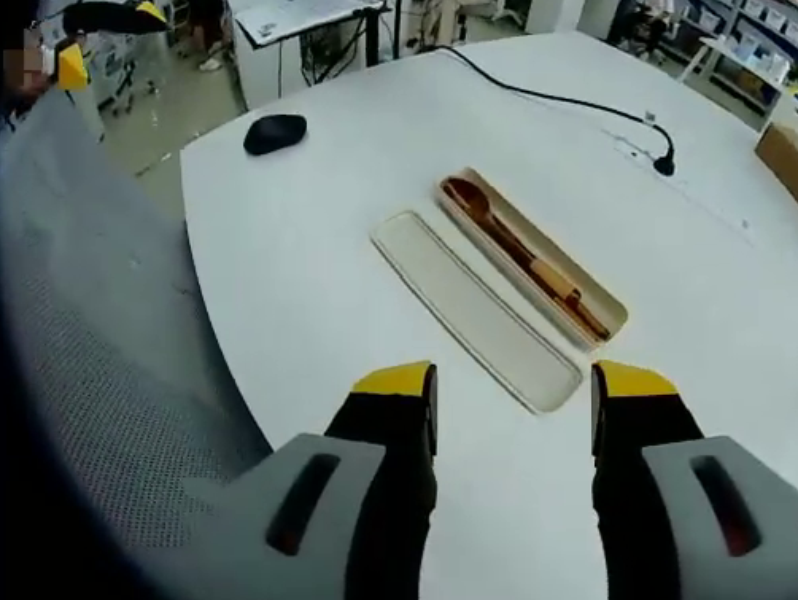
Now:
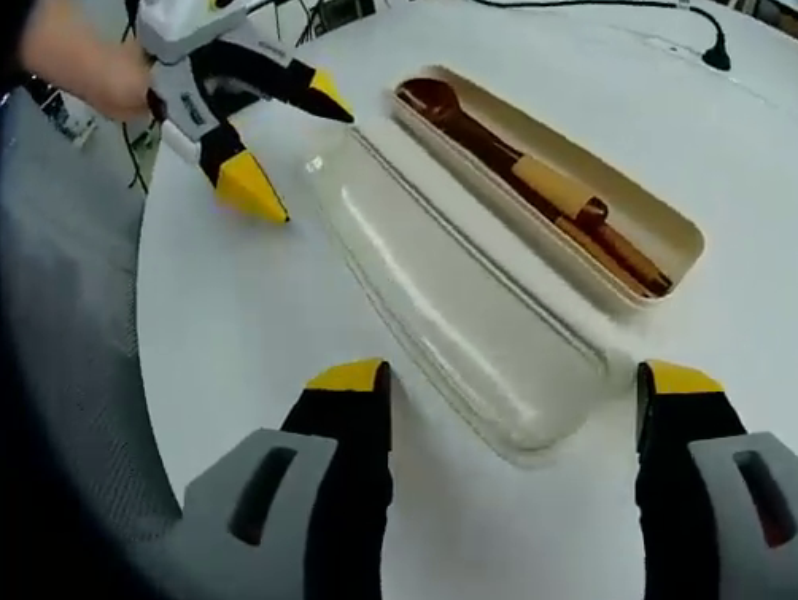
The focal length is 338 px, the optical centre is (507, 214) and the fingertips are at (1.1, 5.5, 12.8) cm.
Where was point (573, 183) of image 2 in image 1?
[564, 279]
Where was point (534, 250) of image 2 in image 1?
[542, 313]
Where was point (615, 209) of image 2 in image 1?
[585, 294]
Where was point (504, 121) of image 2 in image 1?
[523, 230]
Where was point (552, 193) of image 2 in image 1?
[553, 283]
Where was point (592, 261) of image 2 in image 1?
[571, 321]
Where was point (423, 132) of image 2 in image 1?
[466, 225]
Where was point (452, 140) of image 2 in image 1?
[488, 237]
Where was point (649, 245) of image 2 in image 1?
[600, 315]
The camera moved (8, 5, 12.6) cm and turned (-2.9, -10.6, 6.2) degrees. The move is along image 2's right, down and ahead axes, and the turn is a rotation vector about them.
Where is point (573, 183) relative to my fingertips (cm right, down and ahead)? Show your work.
Same point in image 1: (564, 279)
Lens distortion: small
Without the rotation = (564, 279) rotated by (2.9, 10.6, -6.2) degrees = (637, 254)
Disparity in y = 254 - 183 = 71 px
Pixels from centre = 254 - 214 = 40 px
Depth = (focal length * move down - pixels from centre * move ahead) / disparity = (338 * 5 - 40 * 12.6) / 71 = (1690 - 504) / 71 = 1186 / 71 = 16.7 cm
Right of the camera = (x - centre x) * depth / focal length = (573 - 507) * 16.7 / 338 = 3.3 cm
Down from the camera = (y - centre y) * depth / focal length = (183 - 214) * 16.7 / 338 = -1.5 cm
Offset = (right, down, depth) - fingertips = (3.3, -1.5, 16.7) - (1.1, 5.5, 12.8) = (2.2, -7.0, 3.9) cm
Between the fingers? no
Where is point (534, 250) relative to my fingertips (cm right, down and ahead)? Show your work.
Same point in image 1: (542, 313)
Lens distortion: small
Without the rotation = (542, 313) rotated by (2.9, 10.6, -6.2) degrees = (616, 290)
Disparity in x = 616 - 534 = 82 px
Pixels from centre = 616 - 507 = 109 px
Depth = (focal length * move right - pixels from centre * move ahead) / disparity = (338 * 8 - 109 * 12.6) / 82 = (2704 - 1373.4) / 82 = 1330.6 / 82 = 16.2 cm
Right of the camera = (x - centre x) * depth / focal length = (534 - 507) * 16.2 / 338 = 1.3 cm
Down from the camera = (y - centre y) * depth / focal length = (250 - 214) * 16.2 / 338 = 1.7 cm
Offset = (right, down, depth) - fingertips = (1.3, 1.7, 16.2) - (1.1, 5.5, 12.8) = (0.2, -3.8, 3.4) cm
Between the fingers? no
